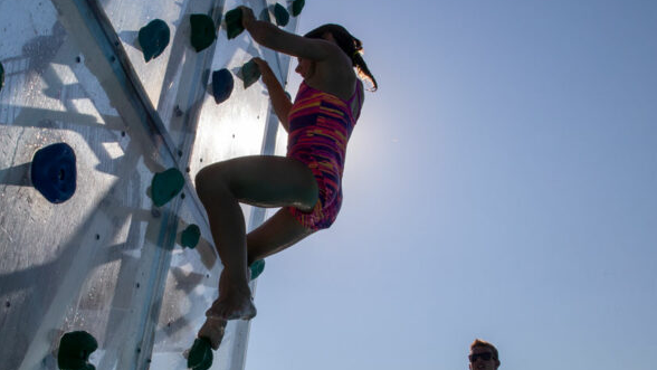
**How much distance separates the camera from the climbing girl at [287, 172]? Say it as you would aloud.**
two hundred sixty-seven centimetres

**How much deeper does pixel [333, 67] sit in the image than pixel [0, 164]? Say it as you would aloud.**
one hundred four centimetres

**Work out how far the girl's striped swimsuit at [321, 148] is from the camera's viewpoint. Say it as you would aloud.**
two hundred eighty-eight centimetres

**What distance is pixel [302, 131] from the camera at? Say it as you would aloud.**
two hundred ninety-three centimetres

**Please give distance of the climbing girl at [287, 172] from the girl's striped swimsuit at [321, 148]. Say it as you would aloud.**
twenty-eight centimetres

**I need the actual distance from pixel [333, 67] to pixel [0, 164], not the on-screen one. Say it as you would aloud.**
one hundred forty-four centimetres

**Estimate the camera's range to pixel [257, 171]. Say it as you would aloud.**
two hundred sixty-one centimetres

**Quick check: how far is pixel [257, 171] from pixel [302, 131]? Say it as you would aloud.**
forty-one centimetres

